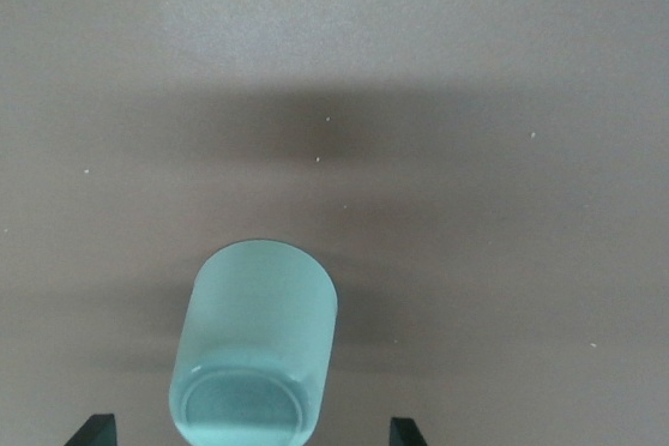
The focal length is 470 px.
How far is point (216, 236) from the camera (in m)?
0.230
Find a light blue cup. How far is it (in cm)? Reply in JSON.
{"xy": [257, 335], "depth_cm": 17.2}
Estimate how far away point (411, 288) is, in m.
0.234
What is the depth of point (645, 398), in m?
0.250
